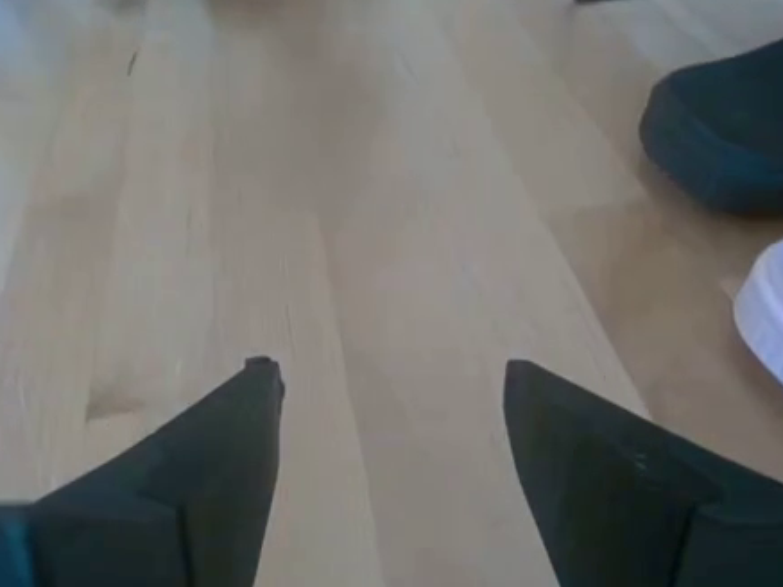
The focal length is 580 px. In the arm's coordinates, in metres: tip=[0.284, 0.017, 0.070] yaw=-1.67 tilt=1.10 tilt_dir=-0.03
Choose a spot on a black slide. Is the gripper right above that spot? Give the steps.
Black slide: pixel (780, 129)
Spot straight below the gripper: (419, 544)
Error right in the image ~ 0.152 m
Error up in the image ~ 0.141 m
Image right, in the arm's axes = (cos(yaw), sin(yaw)) = (cos(-1.67), sin(-1.67)) = (-0.099, -0.995)
Image up, in the arm's axes = (-sin(yaw), cos(yaw)) = (0.995, -0.099)
Move = error right * image right + error up * image up = 0.152 * (-0.099, -0.995) + 0.141 * (0.995, -0.099) = (0.125, -0.165) m
Goal = tip + move = (0.284, 0.017) + (0.125, -0.165) = (0.409, -0.148) m
Length of the move = sqrt(0.125**2 + (-0.165)**2) = 0.207 m
Lined up (within 0.02 m)? 0.207 >= 0.02, so no
